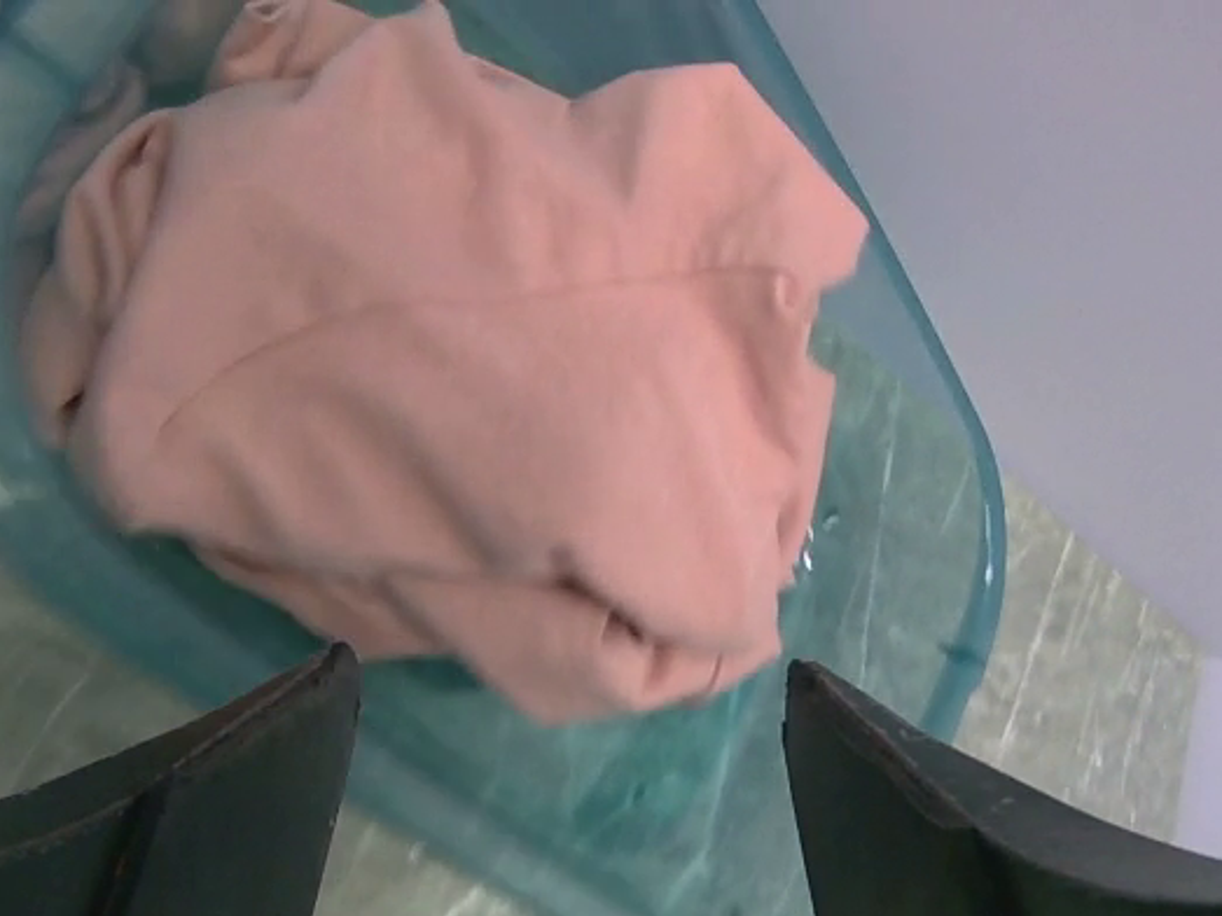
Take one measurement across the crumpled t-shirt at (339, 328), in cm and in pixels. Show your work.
Actual span ≈ 22.6 cm
Edge pixels: (48, 266), (827, 434)
Span in pixels = √((827 - 48)² + (434 - 266)²) = 797 px
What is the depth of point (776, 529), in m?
0.31
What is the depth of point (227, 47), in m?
0.22
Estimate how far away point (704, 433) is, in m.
0.27
